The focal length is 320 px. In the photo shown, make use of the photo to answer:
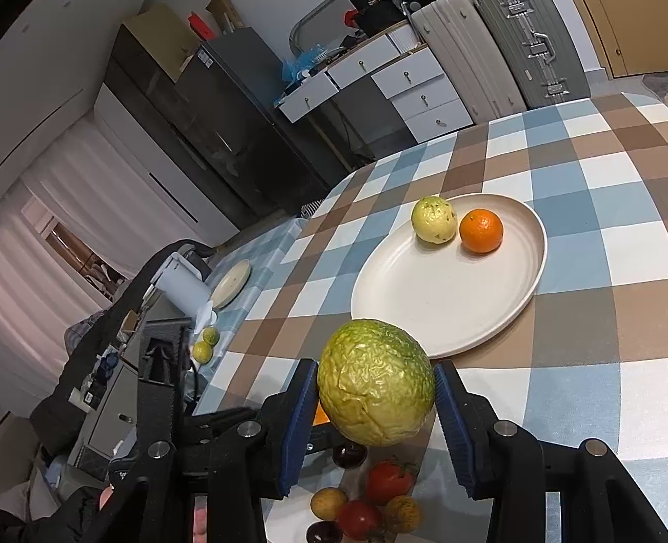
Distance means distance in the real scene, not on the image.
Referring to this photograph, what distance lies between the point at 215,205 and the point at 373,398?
354.4cm

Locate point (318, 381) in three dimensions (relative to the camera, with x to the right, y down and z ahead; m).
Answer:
(-0.007, 0.042, 0.115)

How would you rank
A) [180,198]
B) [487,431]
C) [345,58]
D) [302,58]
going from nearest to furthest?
[487,431]
[345,58]
[302,58]
[180,198]

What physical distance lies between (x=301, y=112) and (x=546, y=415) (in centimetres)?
215.4

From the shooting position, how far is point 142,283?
5.762ft

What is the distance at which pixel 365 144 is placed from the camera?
257.1 centimetres

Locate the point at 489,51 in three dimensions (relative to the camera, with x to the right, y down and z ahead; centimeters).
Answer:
(67.6, -106.0, 107.0)

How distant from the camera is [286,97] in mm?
1883

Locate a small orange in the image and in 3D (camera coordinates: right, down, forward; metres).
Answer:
(482, 230), at (0.138, -0.040, 0.271)

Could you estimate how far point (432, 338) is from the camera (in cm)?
26.5

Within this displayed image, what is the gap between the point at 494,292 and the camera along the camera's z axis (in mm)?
251

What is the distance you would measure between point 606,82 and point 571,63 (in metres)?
0.95

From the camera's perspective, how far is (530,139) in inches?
14.83

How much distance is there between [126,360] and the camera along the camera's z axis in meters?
1.19

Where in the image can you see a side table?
(265,268)

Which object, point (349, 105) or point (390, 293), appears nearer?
point (390, 293)

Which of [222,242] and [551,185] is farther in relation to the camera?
[222,242]

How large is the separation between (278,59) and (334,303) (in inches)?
100.28

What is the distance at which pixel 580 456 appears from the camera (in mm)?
52

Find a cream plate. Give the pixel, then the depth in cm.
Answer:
(412,313), 30.2 cm

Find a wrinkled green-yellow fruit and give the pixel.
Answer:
(377,382)

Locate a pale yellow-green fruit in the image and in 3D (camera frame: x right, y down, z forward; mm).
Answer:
(434,219), at (105, -56, 317)
